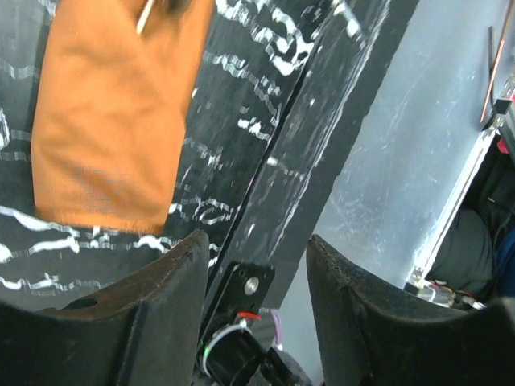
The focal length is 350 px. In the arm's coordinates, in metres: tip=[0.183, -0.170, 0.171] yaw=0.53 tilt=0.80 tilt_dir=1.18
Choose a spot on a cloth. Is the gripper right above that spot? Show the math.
Cloth: at (117, 74)
Spot straight below the gripper: (135, 158)
Gap right in the image ≈ -0.004 m
Gap up in the image ≈ 0.057 m
Image right, in the arm's axes = (cos(yaw), sin(yaw)) = (cos(0.53), sin(0.53)) = (0.863, 0.506)
Image up, in the arm's axes = (-sin(yaw), cos(yaw)) = (-0.506, 0.863)
Move = gap right × image right + gap up × image up = -0.004 × (0.863, 0.506) + 0.057 × (-0.506, 0.863) = (-0.032, 0.047) m
Target = tip + move = (0.183, -0.170) + (-0.032, 0.047) = (0.151, -0.123) m
Distance to move = √((-0.032)² + 0.047²) = 0.057 m
Lined up (within 0.02 m)? 0.057 ≥ 0.02, so no
